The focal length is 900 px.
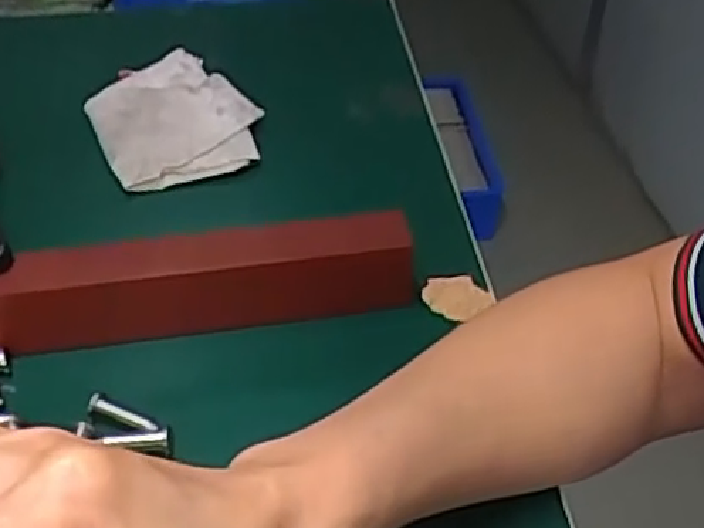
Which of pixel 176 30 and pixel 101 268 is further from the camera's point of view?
pixel 176 30

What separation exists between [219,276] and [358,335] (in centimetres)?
6.9

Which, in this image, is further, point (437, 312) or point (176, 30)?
point (176, 30)

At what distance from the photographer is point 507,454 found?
0.297 metres

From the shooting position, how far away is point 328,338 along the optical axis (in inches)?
15.91

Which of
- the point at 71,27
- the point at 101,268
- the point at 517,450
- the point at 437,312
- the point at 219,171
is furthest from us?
the point at 71,27

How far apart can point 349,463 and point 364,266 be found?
0.145 metres

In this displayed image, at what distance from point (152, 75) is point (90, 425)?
25.4 centimetres

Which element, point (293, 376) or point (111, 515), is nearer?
point (111, 515)

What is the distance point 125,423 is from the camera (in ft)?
1.179

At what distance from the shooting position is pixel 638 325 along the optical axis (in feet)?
1.076

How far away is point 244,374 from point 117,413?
5.6 centimetres

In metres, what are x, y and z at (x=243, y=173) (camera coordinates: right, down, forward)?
(-0.059, -0.049, 0.486)

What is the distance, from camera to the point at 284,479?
249 mm

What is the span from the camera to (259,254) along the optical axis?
14.94 inches

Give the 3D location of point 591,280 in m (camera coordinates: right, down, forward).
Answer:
(0.093, 0.006, 0.357)

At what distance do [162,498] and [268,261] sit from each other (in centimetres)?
17.8

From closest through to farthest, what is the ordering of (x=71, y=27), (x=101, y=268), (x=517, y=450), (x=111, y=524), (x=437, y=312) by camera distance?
(x=111, y=524) < (x=517, y=450) < (x=101, y=268) < (x=437, y=312) < (x=71, y=27)

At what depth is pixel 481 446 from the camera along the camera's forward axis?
291 millimetres

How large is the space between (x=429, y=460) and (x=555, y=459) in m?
0.057

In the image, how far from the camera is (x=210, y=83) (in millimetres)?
523

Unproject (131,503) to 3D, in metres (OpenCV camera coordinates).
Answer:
(-0.051, 0.055, 0.205)

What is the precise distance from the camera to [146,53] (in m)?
0.673
